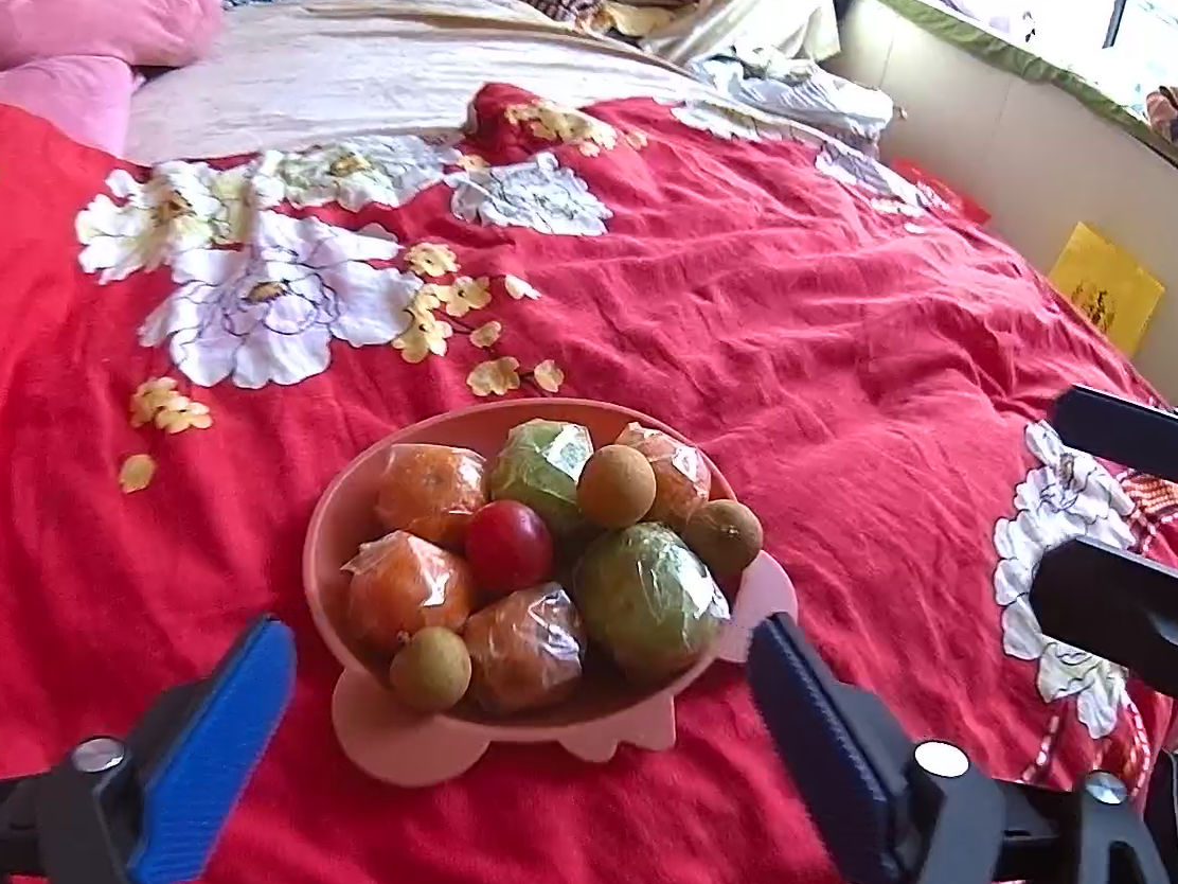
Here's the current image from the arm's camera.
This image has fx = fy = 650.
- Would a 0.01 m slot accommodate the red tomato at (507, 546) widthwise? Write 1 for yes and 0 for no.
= 0
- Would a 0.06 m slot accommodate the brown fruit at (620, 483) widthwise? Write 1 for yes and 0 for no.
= 1
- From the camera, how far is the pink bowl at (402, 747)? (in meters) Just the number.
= 0.171
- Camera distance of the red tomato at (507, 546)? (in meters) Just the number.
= 0.205
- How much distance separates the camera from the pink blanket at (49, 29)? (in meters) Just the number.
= 0.485
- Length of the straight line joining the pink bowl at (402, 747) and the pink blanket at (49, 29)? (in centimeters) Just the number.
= 83.3
